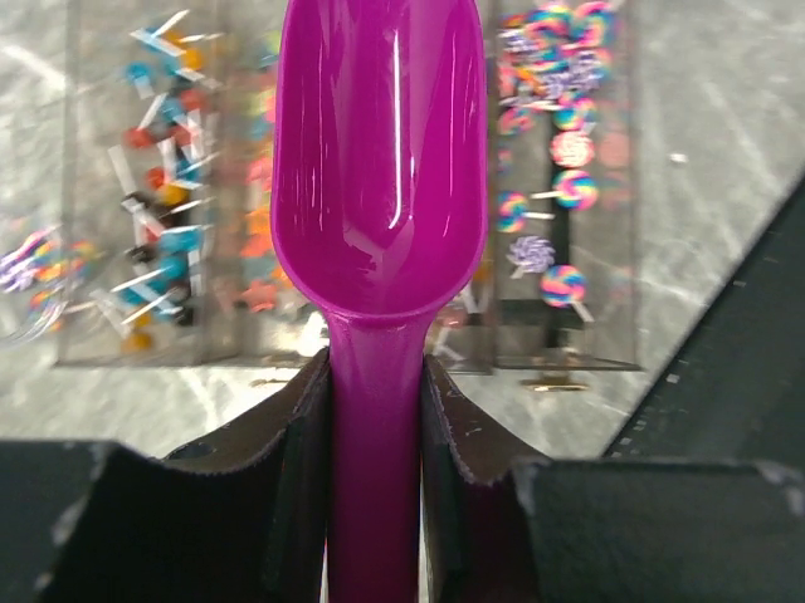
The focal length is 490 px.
Prompt: Is the scoop less than 21 mm away from the gripper tips or not?
(A) No (B) Yes
Response: (A) No

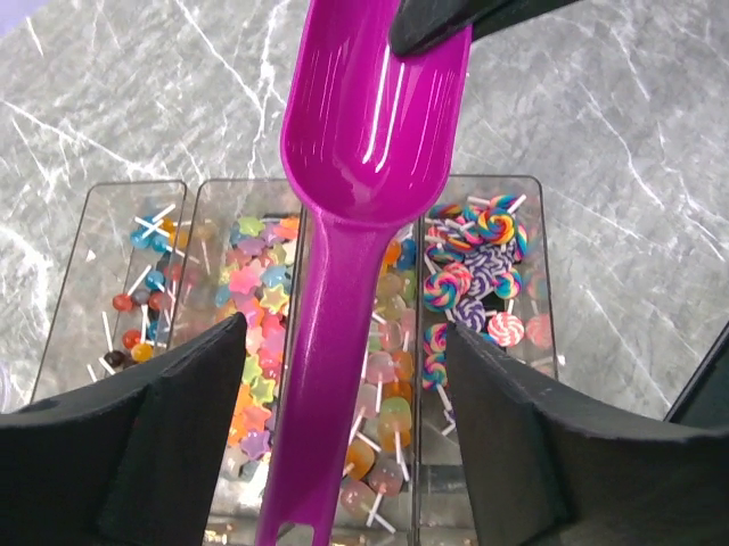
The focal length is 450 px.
Prompt: Is the magenta plastic scoop less than 44 mm away from the gripper tips or not?
(A) No (B) Yes
Response: (A) No

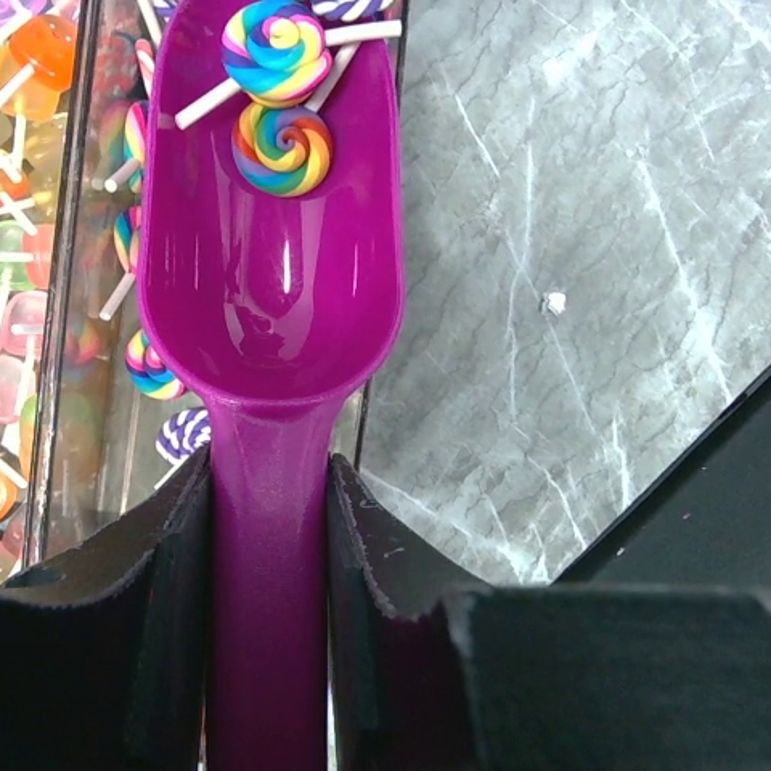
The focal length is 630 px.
Prompt: Is the scoop @ (273, 296) less than 20 mm away from the gripper tips or not?
(A) Yes (B) No
Response: (B) No

